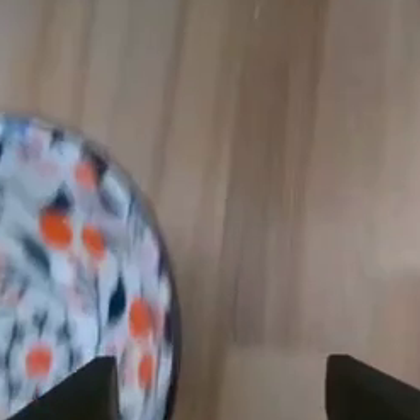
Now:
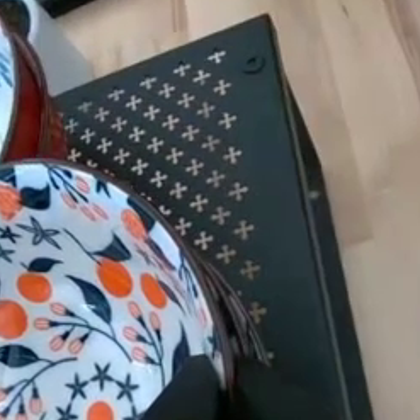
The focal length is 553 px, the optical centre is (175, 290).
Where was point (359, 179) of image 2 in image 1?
out of view
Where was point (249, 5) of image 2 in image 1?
out of view
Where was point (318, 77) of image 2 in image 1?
out of view
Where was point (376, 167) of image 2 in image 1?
out of view
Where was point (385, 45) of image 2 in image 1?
out of view
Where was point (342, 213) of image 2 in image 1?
out of view
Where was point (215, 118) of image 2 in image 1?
out of view
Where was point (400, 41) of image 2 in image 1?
out of view
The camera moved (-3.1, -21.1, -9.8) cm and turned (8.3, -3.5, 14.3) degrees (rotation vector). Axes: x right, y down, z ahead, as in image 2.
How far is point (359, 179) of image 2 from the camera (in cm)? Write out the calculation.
Same point in image 1: out of view, so can't triangulate
Depth by eye ≈ 33.1 cm
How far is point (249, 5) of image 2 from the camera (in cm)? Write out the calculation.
Same point in image 1: out of view, so can't triangulate
Depth by eye ≈ 39.6 cm
